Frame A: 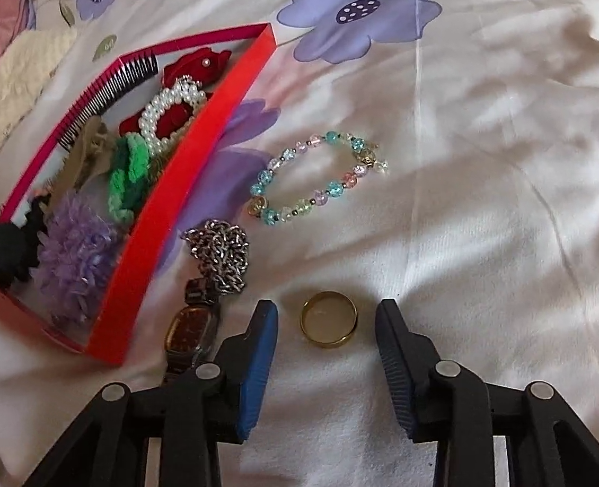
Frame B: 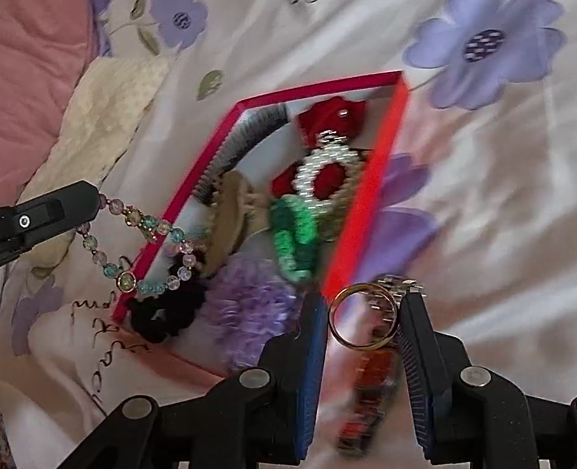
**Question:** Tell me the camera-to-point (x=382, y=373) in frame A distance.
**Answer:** 10.5 cm, roughly.

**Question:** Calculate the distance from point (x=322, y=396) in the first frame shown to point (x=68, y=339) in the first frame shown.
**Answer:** Approximately 14.1 cm.

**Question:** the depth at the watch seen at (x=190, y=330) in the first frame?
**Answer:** Its depth is about 14.9 cm.

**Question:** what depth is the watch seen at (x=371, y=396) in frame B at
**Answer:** Around 20.6 cm.

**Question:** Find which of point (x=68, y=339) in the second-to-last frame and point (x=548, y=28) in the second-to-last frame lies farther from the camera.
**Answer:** I think point (x=548, y=28) in the second-to-last frame.

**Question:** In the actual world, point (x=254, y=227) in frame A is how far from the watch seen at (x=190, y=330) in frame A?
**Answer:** About 6.1 cm, straight-line.

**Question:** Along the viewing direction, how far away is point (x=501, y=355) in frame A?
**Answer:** Estimated at 9.5 cm.

